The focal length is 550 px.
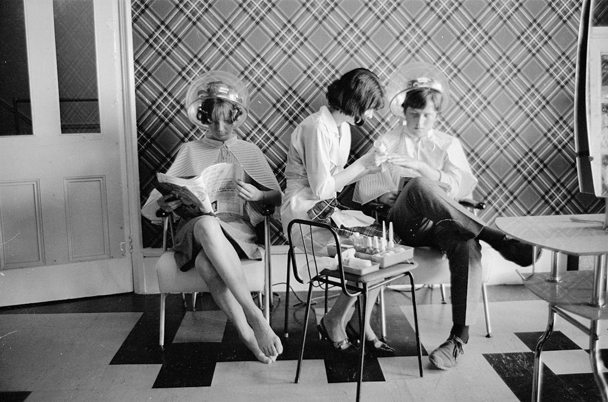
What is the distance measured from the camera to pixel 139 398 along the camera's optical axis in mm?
2033

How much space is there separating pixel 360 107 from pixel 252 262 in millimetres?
864

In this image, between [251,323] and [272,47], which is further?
[272,47]

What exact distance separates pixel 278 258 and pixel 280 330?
2.16 ft

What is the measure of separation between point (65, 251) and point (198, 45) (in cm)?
137

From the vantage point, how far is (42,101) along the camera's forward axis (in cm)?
290

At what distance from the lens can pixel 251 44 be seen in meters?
3.06

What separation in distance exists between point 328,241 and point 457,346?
0.70 m

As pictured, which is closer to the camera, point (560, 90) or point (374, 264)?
point (374, 264)

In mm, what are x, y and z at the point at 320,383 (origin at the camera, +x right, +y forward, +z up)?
(64, 2139, -713)

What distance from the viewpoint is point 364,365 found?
2262 millimetres

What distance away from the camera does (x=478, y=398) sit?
2012 mm

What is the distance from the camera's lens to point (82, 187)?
305 centimetres

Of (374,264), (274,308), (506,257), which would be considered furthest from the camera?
(274,308)

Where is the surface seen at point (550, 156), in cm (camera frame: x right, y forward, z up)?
(147, 325, 27)

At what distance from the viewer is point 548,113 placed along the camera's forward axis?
3.22 meters

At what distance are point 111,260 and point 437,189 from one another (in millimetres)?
1926

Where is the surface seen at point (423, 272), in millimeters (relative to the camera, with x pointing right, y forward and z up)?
(525, 2396, -311)

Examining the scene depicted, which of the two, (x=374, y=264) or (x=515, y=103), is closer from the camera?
(x=374, y=264)

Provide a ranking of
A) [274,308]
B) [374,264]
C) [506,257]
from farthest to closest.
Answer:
[274,308] → [506,257] → [374,264]

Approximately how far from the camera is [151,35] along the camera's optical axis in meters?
3.02

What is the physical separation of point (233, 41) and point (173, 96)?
46cm

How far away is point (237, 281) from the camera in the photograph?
2357mm
